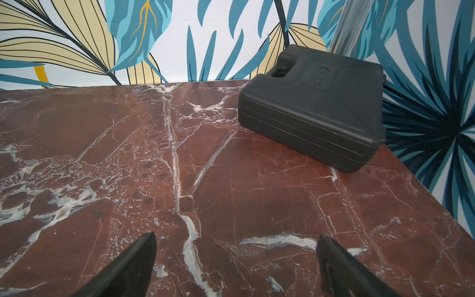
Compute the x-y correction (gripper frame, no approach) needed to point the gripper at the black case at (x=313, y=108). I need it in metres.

0.106 m right, 0.030 m up

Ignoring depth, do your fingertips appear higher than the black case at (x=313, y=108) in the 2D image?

no

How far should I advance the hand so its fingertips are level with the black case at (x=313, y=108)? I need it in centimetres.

16.0 cm

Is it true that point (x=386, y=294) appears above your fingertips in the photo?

no

